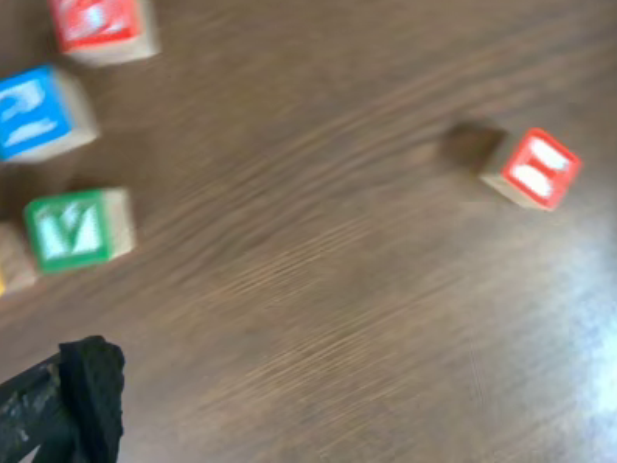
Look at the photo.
(1) A person faces the camera. To push the wooden block seen at (530, 170) toward the green cube seen at (81, 227), which way should they slide it, their right or left?
a. left
b. right
Solution: b
(2) Someone sharing the camera's viewpoint is told to glance toward the wooden block seen at (530, 170). With 12 o'clock straight ahead, should they glance nearer 9 o'clock or 3 o'clock?
a. 9 o'clock
b. 3 o'clock
Solution: b
